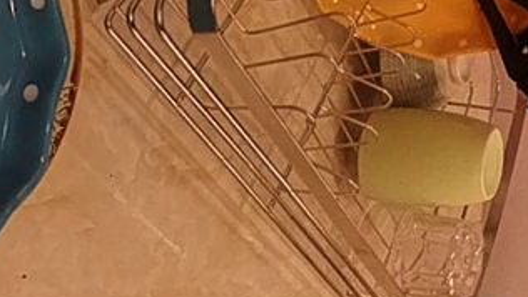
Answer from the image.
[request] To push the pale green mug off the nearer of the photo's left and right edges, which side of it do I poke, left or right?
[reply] left
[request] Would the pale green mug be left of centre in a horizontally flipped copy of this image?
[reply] yes
